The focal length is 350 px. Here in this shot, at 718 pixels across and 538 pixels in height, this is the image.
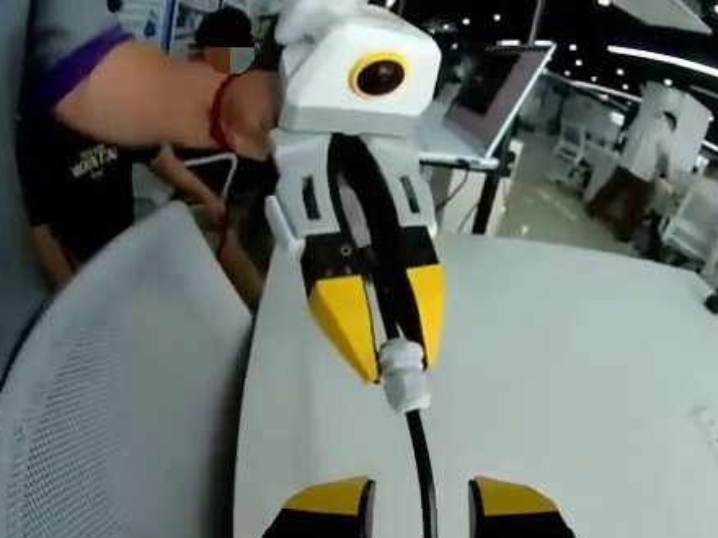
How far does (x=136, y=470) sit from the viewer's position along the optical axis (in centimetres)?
18.1

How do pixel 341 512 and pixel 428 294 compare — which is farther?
pixel 428 294

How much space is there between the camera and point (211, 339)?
1.060ft

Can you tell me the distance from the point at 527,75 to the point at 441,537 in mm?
651

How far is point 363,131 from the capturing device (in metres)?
0.17

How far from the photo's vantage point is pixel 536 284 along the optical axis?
0.51 metres

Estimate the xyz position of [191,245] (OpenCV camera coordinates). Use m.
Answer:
(-0.169, -0.028, 0.320)

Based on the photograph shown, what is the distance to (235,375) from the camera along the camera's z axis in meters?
0.34

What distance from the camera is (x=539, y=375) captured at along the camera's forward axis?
34.7 centimetres

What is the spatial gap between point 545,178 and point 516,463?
4.77 m

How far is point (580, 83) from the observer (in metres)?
4.18

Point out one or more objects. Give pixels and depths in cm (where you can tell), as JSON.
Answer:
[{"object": "gland", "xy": [403, 370], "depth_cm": 12.8}, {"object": "cable", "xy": [428, 511]}]

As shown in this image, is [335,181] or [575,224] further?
[575,224]

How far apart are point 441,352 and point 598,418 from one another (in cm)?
20.2

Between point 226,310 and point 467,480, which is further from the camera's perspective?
point 226,310

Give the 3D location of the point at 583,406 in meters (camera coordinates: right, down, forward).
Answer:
(0.251, 0.151, 0.307)

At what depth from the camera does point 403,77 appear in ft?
0.47

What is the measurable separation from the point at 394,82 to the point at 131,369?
26.0 centimetres
